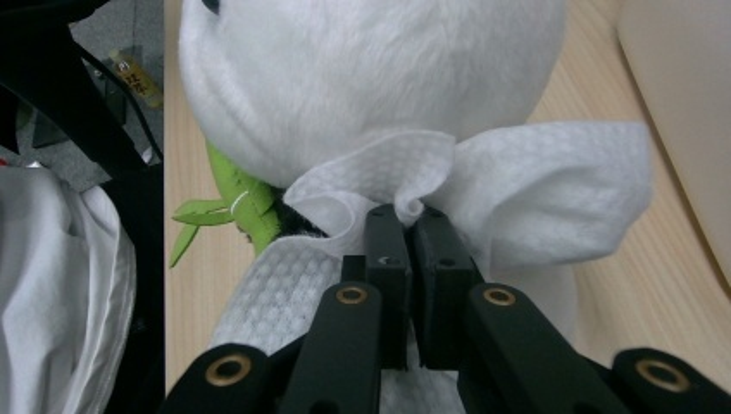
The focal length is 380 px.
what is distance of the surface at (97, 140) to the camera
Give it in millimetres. about 501mm
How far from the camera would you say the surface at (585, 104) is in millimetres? about 267mm
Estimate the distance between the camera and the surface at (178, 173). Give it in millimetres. about 286mm
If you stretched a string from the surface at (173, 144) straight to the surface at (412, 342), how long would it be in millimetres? about 280mm
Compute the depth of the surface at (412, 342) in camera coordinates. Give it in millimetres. about 86mm
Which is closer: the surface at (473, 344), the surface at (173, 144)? the surface at (473, 344)
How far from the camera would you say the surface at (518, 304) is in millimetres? about 67mm
